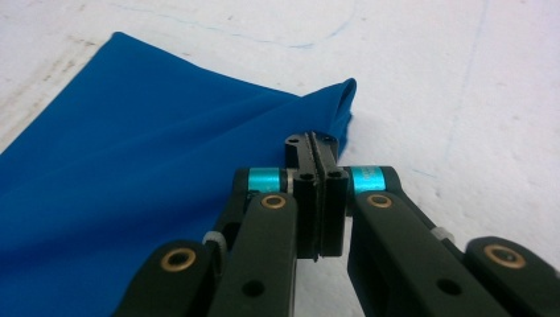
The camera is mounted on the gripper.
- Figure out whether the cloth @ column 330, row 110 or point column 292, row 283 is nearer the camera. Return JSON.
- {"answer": "point column 292, row 283"}
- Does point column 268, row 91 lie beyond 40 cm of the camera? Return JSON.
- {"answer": false}
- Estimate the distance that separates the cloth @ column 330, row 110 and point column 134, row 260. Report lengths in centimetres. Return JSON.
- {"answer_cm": 10.3}
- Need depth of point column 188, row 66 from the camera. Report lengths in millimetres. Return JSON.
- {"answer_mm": 174}
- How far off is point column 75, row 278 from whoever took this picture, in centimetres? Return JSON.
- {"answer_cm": 11.0}
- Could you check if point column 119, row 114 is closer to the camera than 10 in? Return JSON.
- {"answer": true}
